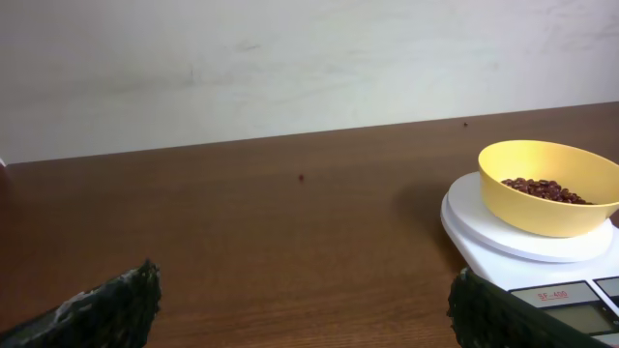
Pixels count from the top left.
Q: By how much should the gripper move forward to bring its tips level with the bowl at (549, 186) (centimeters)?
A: roughly 21.8 centimeters
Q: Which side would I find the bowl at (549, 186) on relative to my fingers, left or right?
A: right
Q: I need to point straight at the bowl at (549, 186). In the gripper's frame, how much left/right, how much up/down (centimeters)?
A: right by 25.2 centimeters / down by 8.2 centimeters
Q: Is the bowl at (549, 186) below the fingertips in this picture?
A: no
